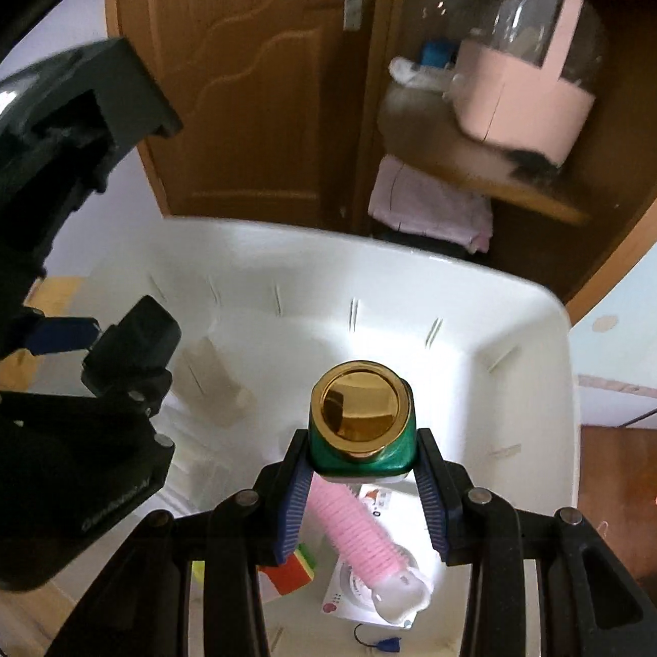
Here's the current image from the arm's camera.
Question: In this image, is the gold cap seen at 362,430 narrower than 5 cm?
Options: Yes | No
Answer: Yes

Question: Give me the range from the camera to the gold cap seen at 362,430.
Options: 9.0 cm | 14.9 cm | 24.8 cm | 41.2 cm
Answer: 9.0 cm

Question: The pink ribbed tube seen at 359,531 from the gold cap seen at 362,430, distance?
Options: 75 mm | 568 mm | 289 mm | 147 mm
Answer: 75 mm

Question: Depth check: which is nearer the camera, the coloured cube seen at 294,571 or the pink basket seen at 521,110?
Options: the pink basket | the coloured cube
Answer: the coloured cube

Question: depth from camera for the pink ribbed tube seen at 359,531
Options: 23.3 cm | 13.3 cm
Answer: 13.3 cm

